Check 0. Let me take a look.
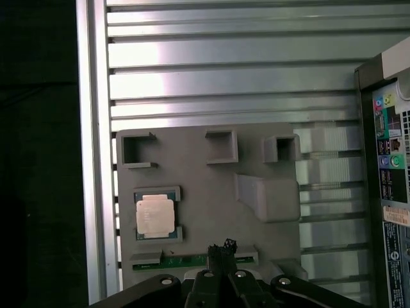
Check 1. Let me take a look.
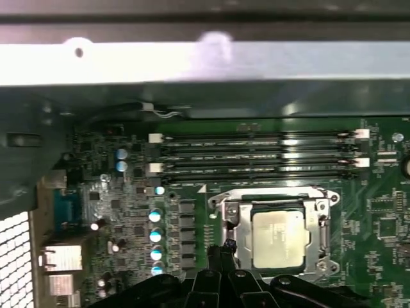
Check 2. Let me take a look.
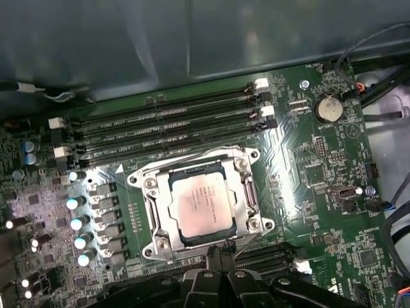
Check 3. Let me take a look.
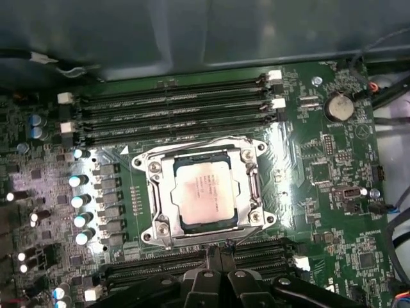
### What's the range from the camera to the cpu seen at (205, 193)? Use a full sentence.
The camera is separated from the cpu seen at (205, 193) by 7.3 inches.

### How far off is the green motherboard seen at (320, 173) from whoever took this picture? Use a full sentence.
The z-distance from the camera to the green motherboard seen at (320, 173) is 7.9 inches.

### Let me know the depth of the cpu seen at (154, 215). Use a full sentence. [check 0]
The camera is separated from the cpu seen at (154, 215) by 11.5 inches.

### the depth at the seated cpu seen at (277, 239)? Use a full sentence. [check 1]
Along the camera's viewing axis, the seated cpu seen at (277, 239) is 7.5 inches out.

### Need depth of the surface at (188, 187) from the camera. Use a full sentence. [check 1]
Along the camera's viewing axis, the surface at (188, 187) is 7.7 inches out.

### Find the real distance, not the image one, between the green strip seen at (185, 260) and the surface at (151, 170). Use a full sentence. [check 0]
Going straight from the green strip seen at (185, 260) to the surface at (151, 170) covers 4.4 inches.

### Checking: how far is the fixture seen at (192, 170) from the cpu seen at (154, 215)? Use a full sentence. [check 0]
The vector from the fixture seen at (192, 170) to the cpu seen at (154, 215) has a length of 2.7 inches.

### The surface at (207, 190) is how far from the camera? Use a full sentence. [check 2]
Looking through the camera, the surface at (207, 190) is about 7.4 inches away.

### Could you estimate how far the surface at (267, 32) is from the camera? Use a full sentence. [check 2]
The distance between the lens and the surface at (267, 32) is 5.6 inches.

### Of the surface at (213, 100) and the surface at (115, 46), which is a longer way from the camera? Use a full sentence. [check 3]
Comparing the surface at (115, 46) and the surface at (213, 100), the more distant object is the surface at (213, 100).

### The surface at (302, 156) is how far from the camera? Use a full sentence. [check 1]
The surface at (302, 156) lies at roughly 7.7 inches from the camera.

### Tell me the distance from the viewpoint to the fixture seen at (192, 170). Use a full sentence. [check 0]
The fixture seen at (192, 170) lies at roughly 12.2 inches from the camera.

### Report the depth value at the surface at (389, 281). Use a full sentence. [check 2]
The z-distance from the camera to the surface at (389, 281) is 8.1 inches.

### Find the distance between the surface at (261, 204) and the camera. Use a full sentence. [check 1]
The surface at (261, 204) appears at a camera distance of 7.6 inches.

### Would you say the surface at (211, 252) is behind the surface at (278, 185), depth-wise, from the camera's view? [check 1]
nope

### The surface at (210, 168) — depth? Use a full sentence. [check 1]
The image puts the surface at (210, 168) at a depth of 7.7 inches.

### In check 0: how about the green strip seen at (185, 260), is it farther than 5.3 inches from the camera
yep

